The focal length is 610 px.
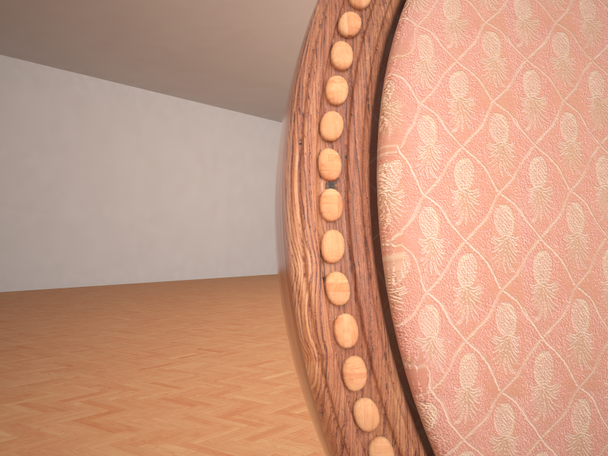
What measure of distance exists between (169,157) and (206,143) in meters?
1.21

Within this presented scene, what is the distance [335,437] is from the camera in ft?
0.67

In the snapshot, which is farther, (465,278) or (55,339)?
(55,339)

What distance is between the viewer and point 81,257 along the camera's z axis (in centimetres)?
1139

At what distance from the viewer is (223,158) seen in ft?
47.6

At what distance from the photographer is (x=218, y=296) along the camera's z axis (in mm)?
8973

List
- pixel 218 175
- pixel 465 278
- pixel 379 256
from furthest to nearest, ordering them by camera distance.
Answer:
pixel 218 175
pixel 379 256
pixel 465 278

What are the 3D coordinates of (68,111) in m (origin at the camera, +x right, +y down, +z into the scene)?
(-4.35, -2.14, 11.26)

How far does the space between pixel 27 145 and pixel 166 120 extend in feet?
10.8

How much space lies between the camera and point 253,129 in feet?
50.5

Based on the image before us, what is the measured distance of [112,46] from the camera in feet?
32.6

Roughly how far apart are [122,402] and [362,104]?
2882mm

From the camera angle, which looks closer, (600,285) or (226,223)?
(600,285)

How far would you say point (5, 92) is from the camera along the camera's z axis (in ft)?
33.9

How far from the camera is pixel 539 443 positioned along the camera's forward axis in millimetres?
203

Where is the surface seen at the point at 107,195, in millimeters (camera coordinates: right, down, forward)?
(-3830, -643, 11898)

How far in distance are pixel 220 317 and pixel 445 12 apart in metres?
6.23

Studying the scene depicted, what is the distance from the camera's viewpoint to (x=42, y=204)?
10793 mm

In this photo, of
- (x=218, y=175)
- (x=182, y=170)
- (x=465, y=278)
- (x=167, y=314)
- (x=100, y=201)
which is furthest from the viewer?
(x=218, y=175)

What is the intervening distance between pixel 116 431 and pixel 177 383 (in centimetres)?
85

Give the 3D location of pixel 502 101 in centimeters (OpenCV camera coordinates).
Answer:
(7, -4, 22)

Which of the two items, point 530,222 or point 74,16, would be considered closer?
point 530,222

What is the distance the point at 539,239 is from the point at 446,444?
0.25ft
